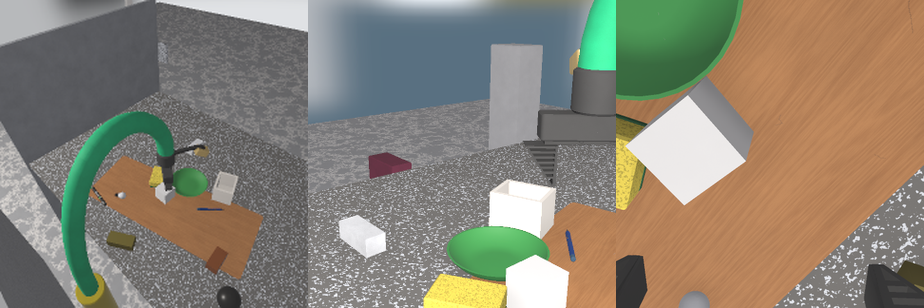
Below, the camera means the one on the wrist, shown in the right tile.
The fingertips would draw even with the cube seen at (693, 142) after a forward move of 11.3 cm.
The side offset from the fingertips to the cube seen at (693, 142) works out to 4.8 cm to the left.
